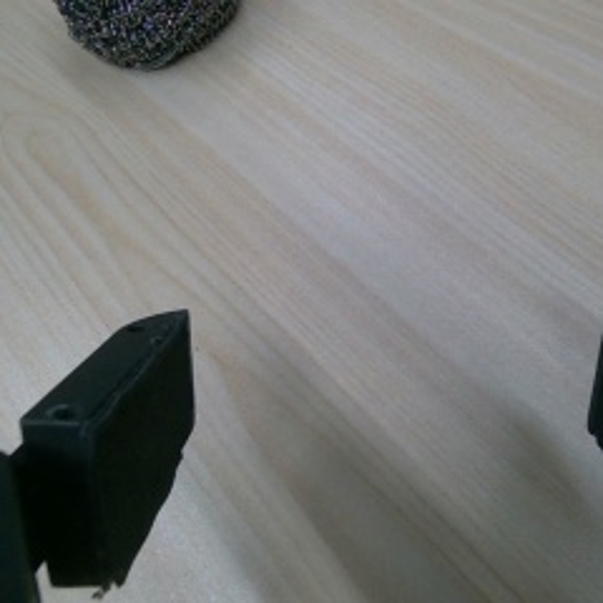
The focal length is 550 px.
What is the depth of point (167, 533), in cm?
12.4
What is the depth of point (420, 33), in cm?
17.1
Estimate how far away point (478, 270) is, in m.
0.140
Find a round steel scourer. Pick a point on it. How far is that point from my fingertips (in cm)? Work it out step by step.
Where the fingertips would meet: pixel (381, 333), depth ~ 11.2 cm
Round steel scourer: pixel (136, 31), depth ~ 16.3 cm
Forward = object depth - fingertip depth = 16.3 - 11.2 = 5.1 cm
Right of the fingertips ~ -6.9 cm
Down from the fingertips ~ -8.8 cm
Total distance = sqrt(forward**2 + right**2 + down**2) = sqrt(5.1**2 + (-6.9)**2 + (-8.8)**2) = 12.3 cm
